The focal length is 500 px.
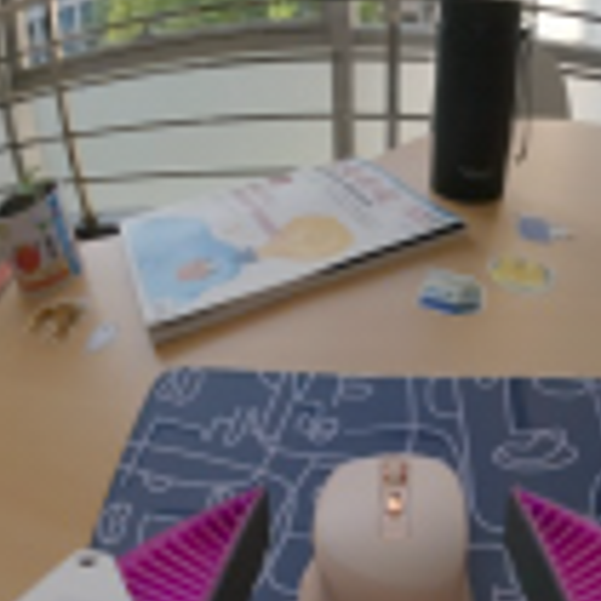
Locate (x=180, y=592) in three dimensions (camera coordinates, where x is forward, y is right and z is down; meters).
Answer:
(0.093, -0.029, 0.062)

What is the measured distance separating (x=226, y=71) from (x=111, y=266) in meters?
1.429

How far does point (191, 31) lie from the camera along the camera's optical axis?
1605 millimetres

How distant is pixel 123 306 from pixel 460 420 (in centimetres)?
27.5

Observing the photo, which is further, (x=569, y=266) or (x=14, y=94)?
(x=14, y=94)

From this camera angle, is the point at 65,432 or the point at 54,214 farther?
the point at 54,214

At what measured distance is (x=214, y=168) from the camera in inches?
73.96

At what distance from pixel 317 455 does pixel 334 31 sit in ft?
5.074

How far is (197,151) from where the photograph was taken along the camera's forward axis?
6.061 feet

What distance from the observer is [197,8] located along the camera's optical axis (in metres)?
1.524

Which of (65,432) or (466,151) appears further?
(466,151)

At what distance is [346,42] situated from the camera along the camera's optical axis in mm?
1485

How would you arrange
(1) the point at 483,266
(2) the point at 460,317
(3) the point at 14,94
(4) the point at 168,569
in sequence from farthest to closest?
(3) the point at 14,94 → (1) the point at 483,266 → (2) the point at 460,317 → (4) the point at 168,569

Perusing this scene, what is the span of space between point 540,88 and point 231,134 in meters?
1.112

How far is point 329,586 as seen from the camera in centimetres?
16.3

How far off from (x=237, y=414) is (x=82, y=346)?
15.1 cm

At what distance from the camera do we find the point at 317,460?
25.7 centimetres

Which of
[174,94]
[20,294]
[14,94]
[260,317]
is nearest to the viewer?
[260,317]

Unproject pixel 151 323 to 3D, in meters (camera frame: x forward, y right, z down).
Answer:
(0.350, -0.108, 0.016)

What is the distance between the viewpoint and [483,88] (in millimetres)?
416

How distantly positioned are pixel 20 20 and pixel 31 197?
6.606 feet

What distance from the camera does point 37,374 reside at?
1.102 feet

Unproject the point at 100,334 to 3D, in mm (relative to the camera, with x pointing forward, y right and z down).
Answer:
(367, -157, 25)
